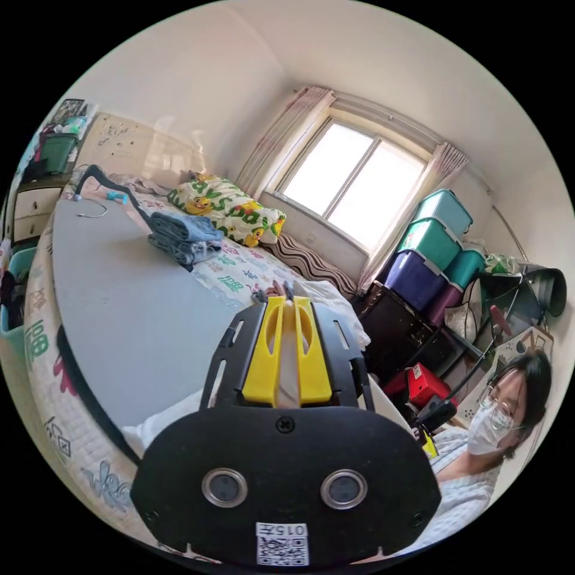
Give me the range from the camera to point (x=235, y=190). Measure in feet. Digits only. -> 5.3
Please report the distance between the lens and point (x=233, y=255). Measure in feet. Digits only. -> 3.6
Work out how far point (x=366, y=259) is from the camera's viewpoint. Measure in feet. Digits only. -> 6.4
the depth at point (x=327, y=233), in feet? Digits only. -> 6.8
